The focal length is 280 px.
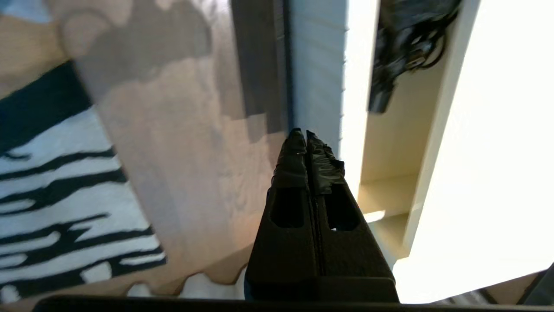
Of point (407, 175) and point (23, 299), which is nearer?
point (407, 175)

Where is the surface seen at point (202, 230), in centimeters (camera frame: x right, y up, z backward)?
(-21.6, -21.1, -80.0)

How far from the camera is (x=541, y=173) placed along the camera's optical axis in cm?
33.2

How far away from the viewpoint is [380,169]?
43.0 centimetres

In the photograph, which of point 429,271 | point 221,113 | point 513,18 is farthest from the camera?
point 221,113

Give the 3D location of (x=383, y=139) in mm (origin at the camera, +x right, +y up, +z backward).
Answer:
(152, 26, -399)

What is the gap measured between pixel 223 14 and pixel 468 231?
54.6 centimetres

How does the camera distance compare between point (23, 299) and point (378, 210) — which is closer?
point (378, 210)

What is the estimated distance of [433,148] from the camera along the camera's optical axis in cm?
27.4

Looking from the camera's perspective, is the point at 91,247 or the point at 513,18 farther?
the point at 91,247

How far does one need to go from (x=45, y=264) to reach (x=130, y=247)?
0.679 feet

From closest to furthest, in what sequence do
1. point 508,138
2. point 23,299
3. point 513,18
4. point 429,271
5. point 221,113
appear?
point 513,18, point 508,138, point 429,271, point 221,113, point 23,299

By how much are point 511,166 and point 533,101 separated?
8.1 centimetres

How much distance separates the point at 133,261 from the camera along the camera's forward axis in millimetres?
789

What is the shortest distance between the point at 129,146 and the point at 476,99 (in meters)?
0.638

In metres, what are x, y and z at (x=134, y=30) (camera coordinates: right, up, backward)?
(-0.268, 0.238, -0.518)

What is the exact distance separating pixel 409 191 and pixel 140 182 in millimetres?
593

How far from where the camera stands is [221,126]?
2.151 feet

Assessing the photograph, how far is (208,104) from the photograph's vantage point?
0.622 m

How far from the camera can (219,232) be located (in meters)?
0.818

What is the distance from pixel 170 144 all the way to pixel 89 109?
0.566 feet

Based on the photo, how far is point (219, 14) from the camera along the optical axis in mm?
537

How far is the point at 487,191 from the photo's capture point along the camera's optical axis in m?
0.323
